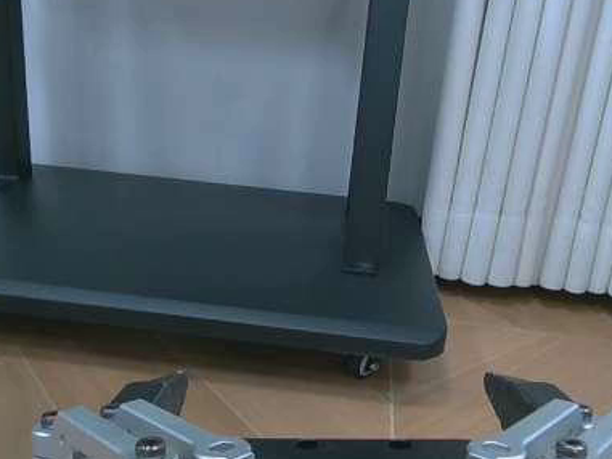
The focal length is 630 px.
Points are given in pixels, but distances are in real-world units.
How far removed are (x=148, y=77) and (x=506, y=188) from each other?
22.72 inches

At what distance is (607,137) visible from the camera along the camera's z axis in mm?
804

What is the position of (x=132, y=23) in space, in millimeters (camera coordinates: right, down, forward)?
(-270, -322, 983)

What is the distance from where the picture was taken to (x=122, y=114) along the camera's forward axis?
1.031 meters

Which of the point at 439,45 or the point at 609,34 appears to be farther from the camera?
the point at 439,45

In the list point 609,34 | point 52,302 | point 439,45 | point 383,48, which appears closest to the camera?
point 52,302

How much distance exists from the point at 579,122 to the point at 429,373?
0.380 m

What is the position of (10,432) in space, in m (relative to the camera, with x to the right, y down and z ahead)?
(-0.261, 0.180, 0.549)

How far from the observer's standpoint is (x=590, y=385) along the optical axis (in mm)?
707

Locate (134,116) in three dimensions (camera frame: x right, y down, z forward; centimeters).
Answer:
(-28.1, -18.5, 103.0)

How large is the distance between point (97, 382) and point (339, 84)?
57.7 cm

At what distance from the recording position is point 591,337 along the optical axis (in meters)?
0.816

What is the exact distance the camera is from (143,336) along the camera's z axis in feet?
2.361

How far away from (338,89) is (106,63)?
1.220ft

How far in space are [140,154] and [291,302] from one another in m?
0.522

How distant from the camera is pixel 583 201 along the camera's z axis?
2.734 ft

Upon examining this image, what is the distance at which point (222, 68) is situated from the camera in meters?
0.989

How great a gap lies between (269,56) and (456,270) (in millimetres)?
432

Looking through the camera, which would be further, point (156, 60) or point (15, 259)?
point (156, 60)

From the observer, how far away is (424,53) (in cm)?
91.6

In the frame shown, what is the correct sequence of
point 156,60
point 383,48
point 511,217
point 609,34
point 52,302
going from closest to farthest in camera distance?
point 52,302
point 383,48
point 609,34
point 511,217
point 156,60

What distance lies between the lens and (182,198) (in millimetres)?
924

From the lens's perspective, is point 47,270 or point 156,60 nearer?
point 47,270
